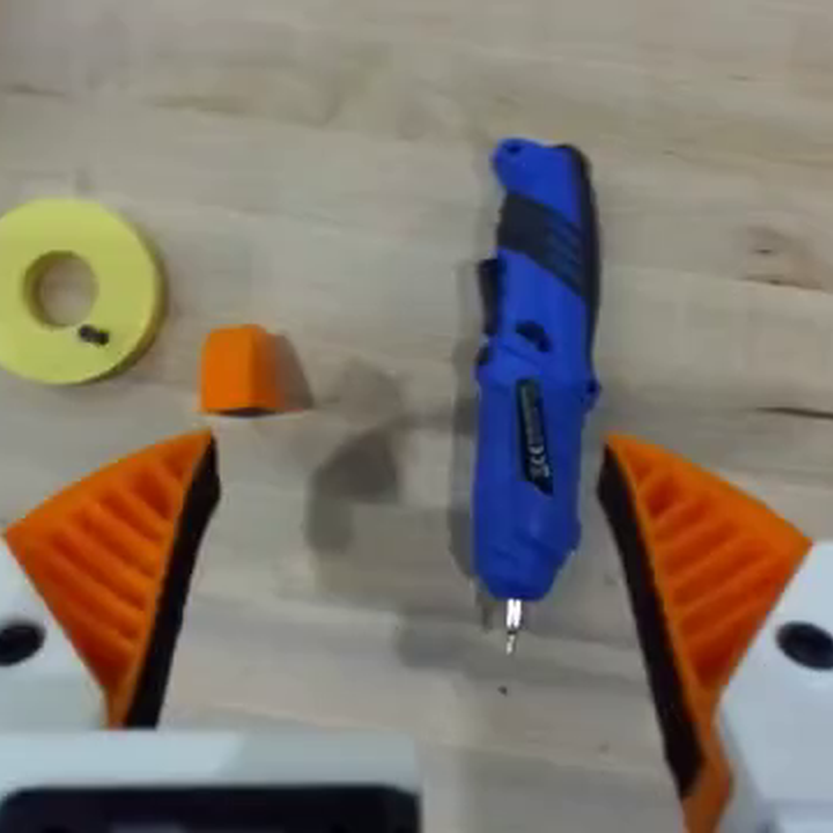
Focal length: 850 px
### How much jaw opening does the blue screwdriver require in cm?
5.1 cm

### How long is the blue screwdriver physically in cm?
20.0 cm

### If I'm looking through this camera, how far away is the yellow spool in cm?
39.4 cm

